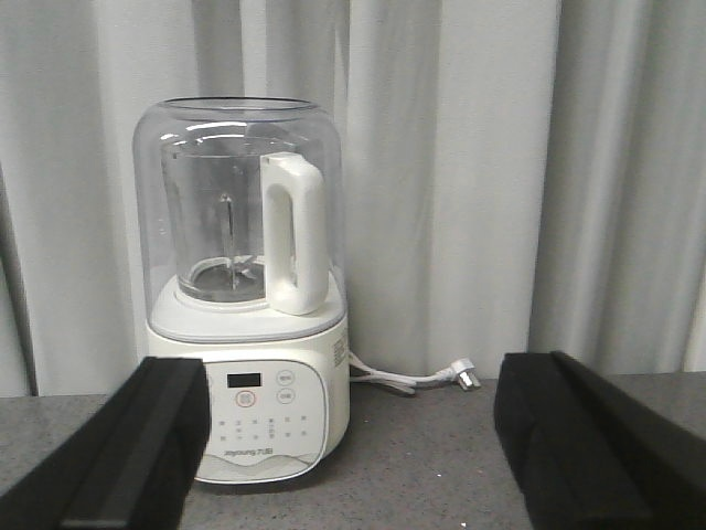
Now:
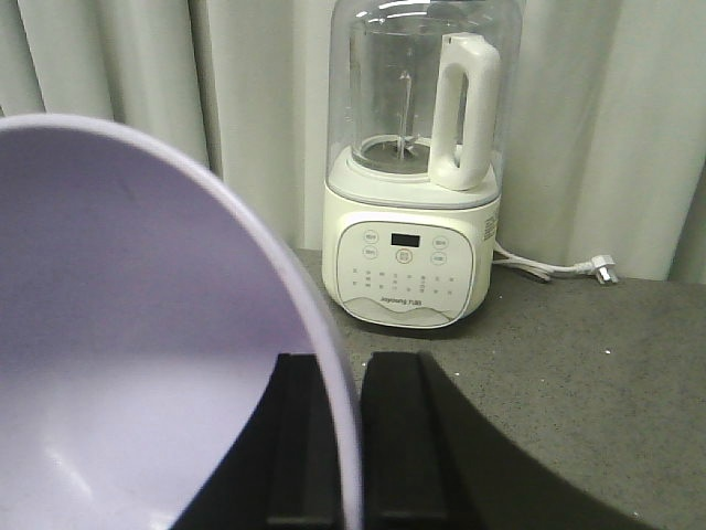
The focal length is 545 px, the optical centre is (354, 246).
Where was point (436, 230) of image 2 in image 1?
[278, 364]
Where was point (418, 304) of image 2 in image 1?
[269, 452]
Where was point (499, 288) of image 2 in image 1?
[364, 410]
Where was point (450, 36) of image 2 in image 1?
[268, 157]
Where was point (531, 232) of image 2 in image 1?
[388, 343]
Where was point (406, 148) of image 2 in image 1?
[240, 272]
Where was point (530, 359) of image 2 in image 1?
[401, 496]
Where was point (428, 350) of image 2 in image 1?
[288, 507]
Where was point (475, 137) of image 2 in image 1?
[309, 259]
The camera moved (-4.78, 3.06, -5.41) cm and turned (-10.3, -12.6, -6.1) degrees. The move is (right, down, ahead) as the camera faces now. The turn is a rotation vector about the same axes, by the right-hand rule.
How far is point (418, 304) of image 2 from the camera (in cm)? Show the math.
Same point in image 1: (269, 452)
Lens distortion: small
Without the rotation = (269, 452) rotated by (10.3, 12.6, 6.1) degrees = (376, 341)
Shift in x = 376 − 418 = -42 px
Pixels from centre = 376 − 354 = 22 px
Depth = (focal length × move right − pixels from centre × move ahead) ÷ shift = (545 × (-4.78) − 22 × (-5.41)) ÷ (-42) = (-2605.1 − (-119.02)) ÷ (-42) = -2486.08 ÷ (-42) = 59.2 cm
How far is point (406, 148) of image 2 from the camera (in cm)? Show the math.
Same point in image 1: (240, 272)
Lens distortion: small
Without the rotation = (240, 272) rotated by (10.3, 12.6, 6.1) degrees = (364, 168)
Shift in x = 364 − 406 = -42 px
Pixels from centre = 364 − 354 = 10 px
Depth = (focal length × move right − pixels from centre × move ahead) ÷ shift = (545 × (-4.78) − 10 × (-5.41)) ÷ (-42) = (-2605.1 − (-54.1)) ÷ (-42) = -2551 ÷ (-42) = 60.7 cm
